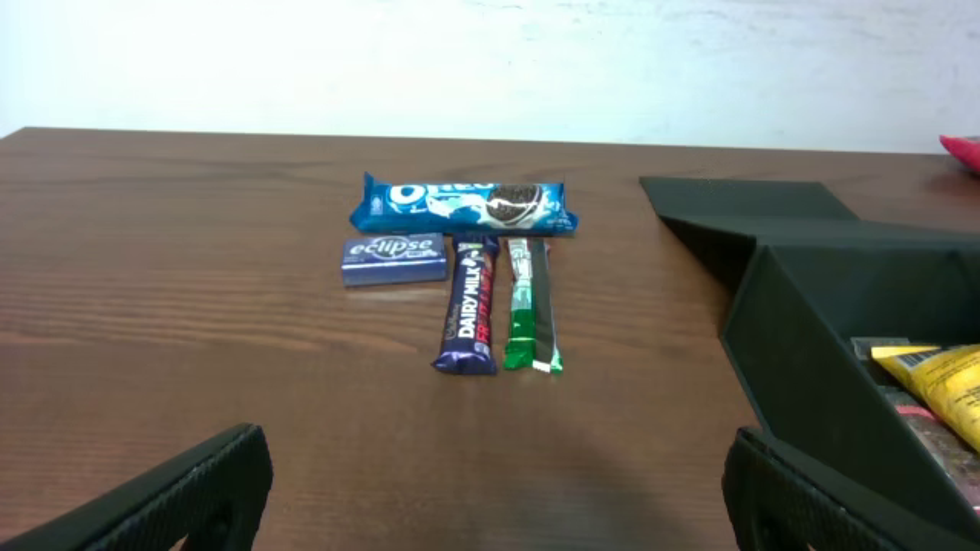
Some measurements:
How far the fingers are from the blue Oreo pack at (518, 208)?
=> Approximately 327 millimeters.
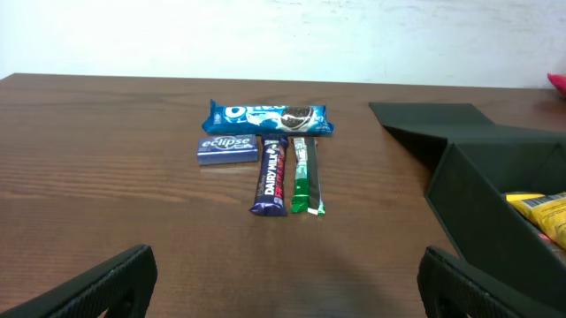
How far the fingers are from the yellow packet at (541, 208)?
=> Approximately 340 millimeters.
